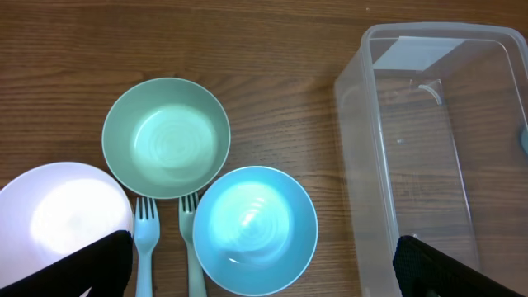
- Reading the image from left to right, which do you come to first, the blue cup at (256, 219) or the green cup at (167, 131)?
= the green cup
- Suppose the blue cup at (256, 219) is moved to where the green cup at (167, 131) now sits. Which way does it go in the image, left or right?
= left
